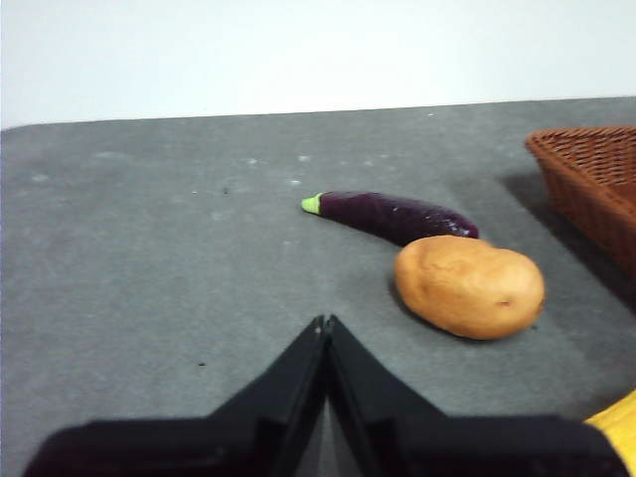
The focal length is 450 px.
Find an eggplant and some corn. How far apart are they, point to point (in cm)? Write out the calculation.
Eggplant: pixel (390, 215), depth ≈ 38.7 cm
Corn: pixel (618, 426), depth ≈ 20.0 cm
Offset across the image ≈ 12.8 cm
Depth offset = 38.7 - 20.0 = 18.7 cm
Distance = sqrt(offset across the image^2 + depth offset^2) = sqrt(12.8^2 + 18.7^2) = 22.7 cm
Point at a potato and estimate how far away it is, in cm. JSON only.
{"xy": [469, 284], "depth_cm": 27.0}
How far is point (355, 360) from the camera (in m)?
0.100
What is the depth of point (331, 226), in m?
0.429
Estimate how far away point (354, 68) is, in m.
0.727
